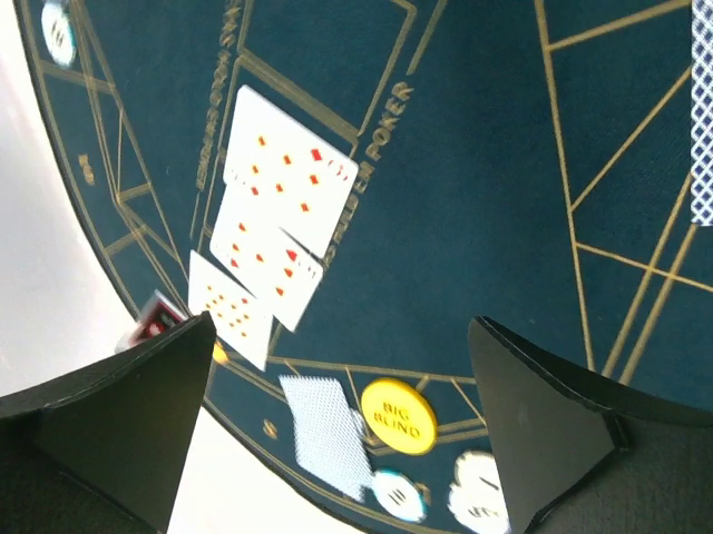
Is the spot at pixel (578, 134) farther from the camera than the spot at pixel (271, 39)?
nope

From where the camera stands, is the spot at pixel (232, 387) or the spot at pixel (515, 260) closer? Answer in a sentence.
The spot at pixel (515, 260) sits closer.

How far is it from the spot at pixel (232, 387) over to the spot at pixel (663, 277)? Give it in centimetres. Round it. Answer in a sentence.
They're about 33 centimetres apart.

Please tell me whether the spot at pixel (294, 362) or the spot at pixel (663, 277) is farther from the camera. Answer in a sentence.
The spot at pixel (294, 362) is farther.

depth of the spot at pixel (640, 287)
Give it in centimetres. Round it. Answer in a sentence.
I'd estimate 17 centimetres.

